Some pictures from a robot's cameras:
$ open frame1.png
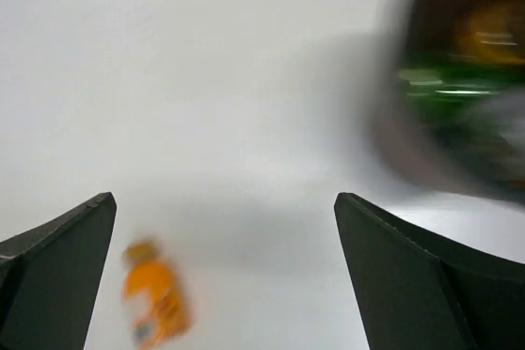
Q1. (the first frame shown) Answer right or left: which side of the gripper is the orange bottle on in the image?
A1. left

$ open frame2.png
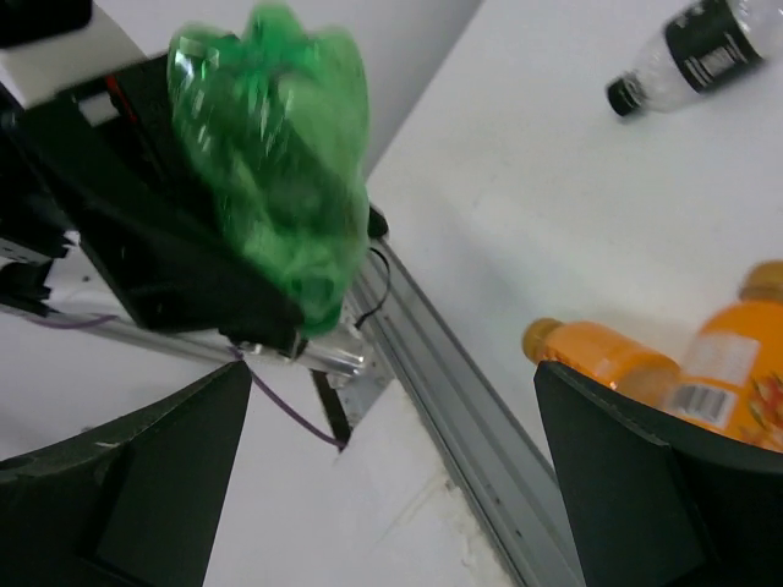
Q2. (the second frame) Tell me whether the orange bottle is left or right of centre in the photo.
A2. right

